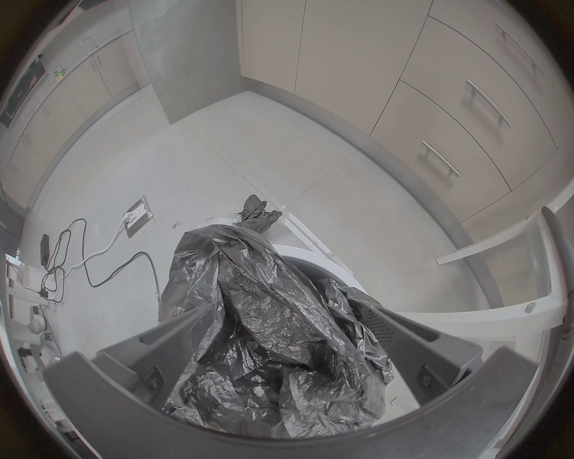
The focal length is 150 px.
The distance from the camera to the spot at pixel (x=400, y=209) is 0.49 meters.
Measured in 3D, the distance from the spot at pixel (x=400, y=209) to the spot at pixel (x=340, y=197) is 0.25 meters.
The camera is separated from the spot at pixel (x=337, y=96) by 0.43 meters.
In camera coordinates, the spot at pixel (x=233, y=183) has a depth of 0.47 meters.
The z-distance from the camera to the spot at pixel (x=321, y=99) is 0.49 meters.
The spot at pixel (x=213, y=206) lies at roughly 0.44 meters from the camera.
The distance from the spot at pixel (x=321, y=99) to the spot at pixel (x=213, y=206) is 0.56 meters.
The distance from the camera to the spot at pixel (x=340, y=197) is 0.48 meters.
